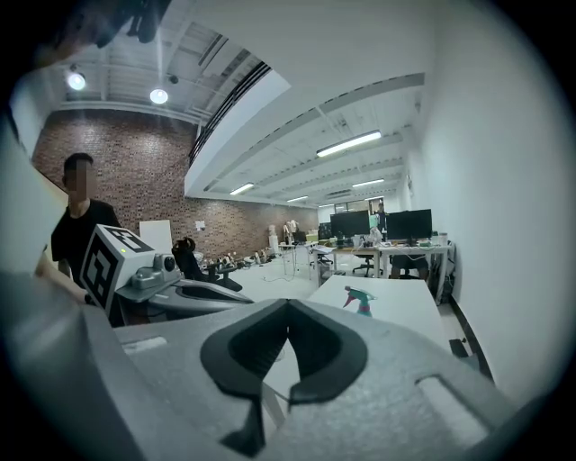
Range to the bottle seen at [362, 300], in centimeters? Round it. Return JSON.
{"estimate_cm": 31}
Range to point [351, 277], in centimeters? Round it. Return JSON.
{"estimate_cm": 84}
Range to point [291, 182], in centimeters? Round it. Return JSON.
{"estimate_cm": 492}
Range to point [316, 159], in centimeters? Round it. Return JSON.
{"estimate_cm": 324}
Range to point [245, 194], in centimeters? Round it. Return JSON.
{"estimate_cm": 516}
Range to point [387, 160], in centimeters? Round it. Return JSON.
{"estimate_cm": 334}
